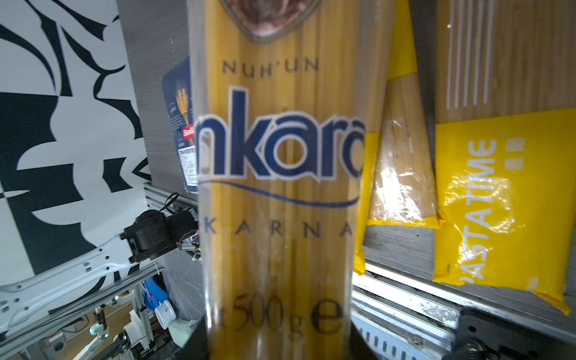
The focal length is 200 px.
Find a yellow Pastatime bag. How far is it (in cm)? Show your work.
Location: (507, 159)
Opposite edges: (504, 286), (506, 116)
Span in the image = √((506 − 504)² + (286 − 116)²) = 170 px
Actual span ≈ 13.0 cm
Depth = focal length × actual span / span in the image = 200 × 13.0 / 170 = 15.3 cm
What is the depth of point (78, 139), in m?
0.550
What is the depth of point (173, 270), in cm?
69.8
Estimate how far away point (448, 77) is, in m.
0.163
